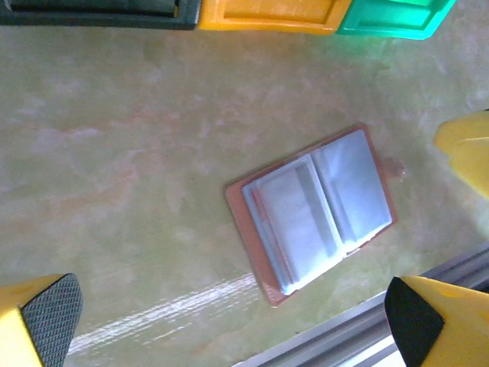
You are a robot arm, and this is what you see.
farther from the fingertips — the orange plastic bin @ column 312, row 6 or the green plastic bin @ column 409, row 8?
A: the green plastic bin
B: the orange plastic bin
A
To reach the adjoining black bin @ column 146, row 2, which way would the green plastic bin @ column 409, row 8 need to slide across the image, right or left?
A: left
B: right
A
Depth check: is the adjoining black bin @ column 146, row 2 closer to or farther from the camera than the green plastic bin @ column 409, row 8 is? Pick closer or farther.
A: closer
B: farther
A
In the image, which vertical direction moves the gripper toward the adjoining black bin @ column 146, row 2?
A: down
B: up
B
